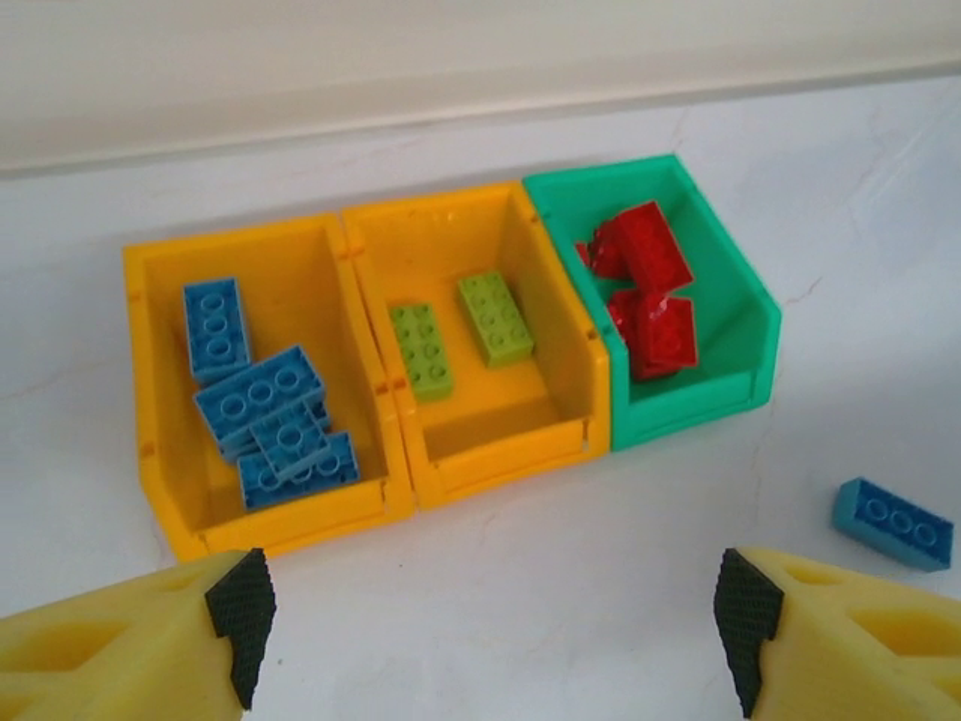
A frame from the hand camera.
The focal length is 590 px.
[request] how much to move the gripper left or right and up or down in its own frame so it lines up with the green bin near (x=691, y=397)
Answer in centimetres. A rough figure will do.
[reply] 13 cm to the right and 11 cm down.
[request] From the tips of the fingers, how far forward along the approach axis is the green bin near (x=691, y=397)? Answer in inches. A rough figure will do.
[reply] Approximately 10 in.
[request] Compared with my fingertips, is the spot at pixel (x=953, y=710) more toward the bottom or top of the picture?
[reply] Bottom.
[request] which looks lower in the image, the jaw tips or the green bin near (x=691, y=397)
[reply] The jaw tips.
